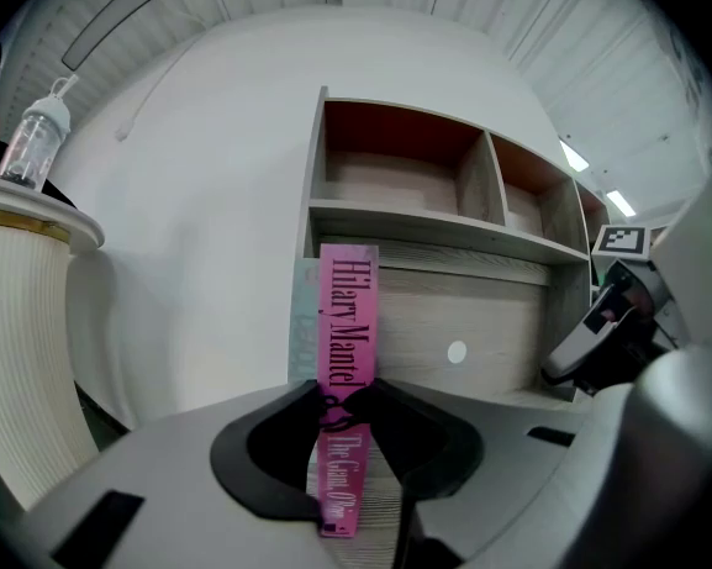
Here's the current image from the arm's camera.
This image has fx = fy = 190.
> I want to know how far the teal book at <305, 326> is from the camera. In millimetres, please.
181
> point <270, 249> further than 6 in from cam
Yes.
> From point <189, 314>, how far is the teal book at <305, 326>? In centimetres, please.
35.7
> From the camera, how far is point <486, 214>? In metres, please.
0.291
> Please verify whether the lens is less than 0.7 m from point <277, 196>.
Yes.
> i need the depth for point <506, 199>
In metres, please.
0.400
